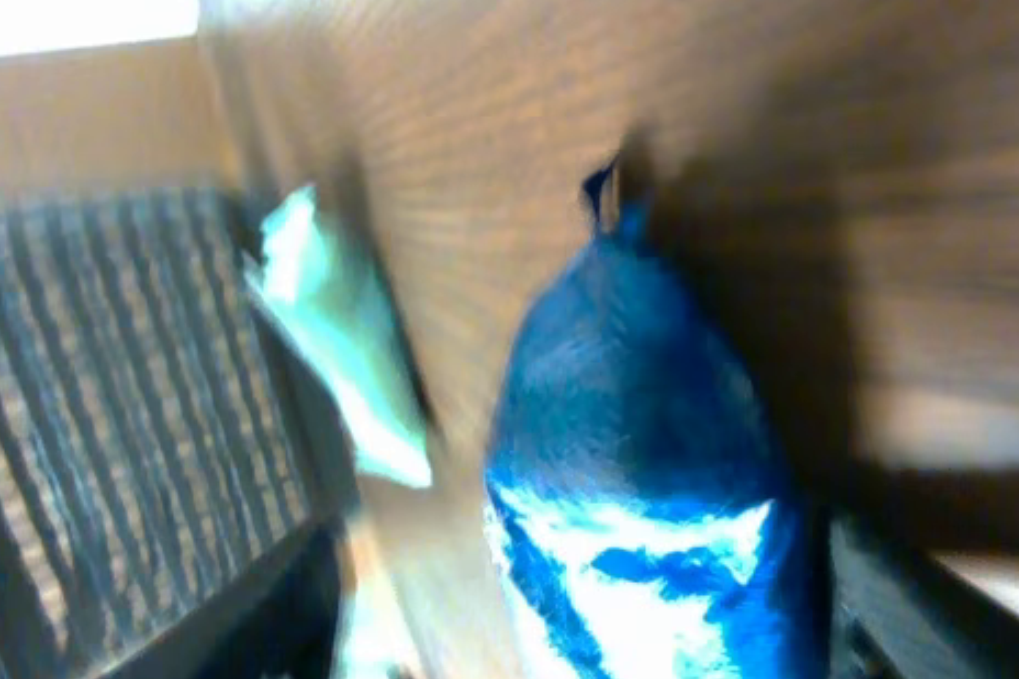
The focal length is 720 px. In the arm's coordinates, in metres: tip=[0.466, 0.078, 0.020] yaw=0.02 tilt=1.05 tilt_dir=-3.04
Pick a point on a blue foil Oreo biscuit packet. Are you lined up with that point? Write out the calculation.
Blue foil Oreo biscuit packet: pixel (646, 513)
Spot straight below the gripper: (558, 559)
Offset right in the image ≈ 0.010 m
Offset up in the image ≈ 0.013 m
Image right, in the arm's axes = (cos(yaw), sin(yaw)) = (cos(0.02), sin(0.02)) = (1.000, 0.020)
Image up, in the arm's axes = (-sin(yaw), cos(yaw)) = (-0.020, 1.000)
Move = offset right · image right + offset up · image up = 0.010 · (1.000, 0.020) + 0.013 · (-0.020, 1.000) = (0.010, 0.013) m
Target = tip + move = (0.466, 0.078) + (0.010, 0.013) = (0.476, 0.091) m
Distance to move = √(0.010² + 0.013²) = 0.016 m
Lined up (within 0.02 m)? 0.016 < 0.02, so yes
